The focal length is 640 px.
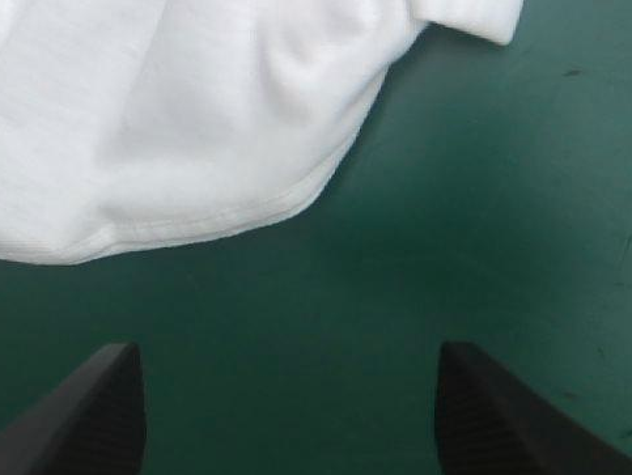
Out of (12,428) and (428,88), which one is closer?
(12,428)

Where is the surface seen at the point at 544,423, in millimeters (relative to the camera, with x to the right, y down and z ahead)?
(31, 25, 91)

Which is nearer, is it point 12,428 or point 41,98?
point 12,428

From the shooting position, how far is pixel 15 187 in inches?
8.29

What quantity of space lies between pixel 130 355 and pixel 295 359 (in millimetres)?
101

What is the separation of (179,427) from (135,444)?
109mm

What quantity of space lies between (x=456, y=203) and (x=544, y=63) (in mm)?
44

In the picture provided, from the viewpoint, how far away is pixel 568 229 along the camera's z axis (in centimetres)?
18.3

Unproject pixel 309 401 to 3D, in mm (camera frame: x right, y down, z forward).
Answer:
(-2, 52, 208)

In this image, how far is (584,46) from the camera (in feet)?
0.570

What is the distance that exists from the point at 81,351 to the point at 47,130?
77 millimetres

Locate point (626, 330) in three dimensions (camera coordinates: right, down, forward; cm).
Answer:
(8.4, 2.5, 18.5)

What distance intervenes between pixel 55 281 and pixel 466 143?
0.474ft

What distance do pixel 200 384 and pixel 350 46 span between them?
0.119 meters

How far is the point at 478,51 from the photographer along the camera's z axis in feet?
0.588

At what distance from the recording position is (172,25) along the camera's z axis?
189mm

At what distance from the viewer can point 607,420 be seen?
19.0cm

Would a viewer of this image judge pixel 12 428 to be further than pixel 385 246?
No

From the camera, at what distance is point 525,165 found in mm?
182

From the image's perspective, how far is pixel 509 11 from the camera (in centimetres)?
17.2

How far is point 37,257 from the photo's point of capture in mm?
214
